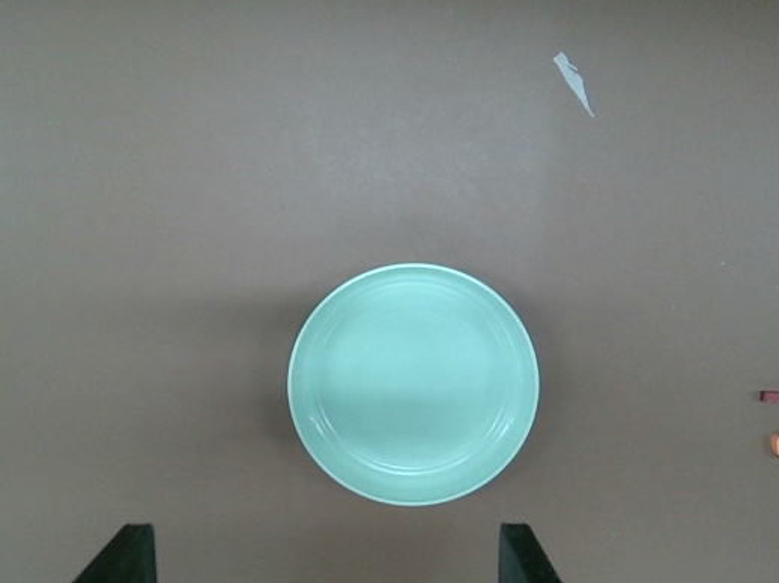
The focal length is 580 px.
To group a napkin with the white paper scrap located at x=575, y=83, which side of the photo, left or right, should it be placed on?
right
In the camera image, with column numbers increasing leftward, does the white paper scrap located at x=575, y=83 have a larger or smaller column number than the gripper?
smaller
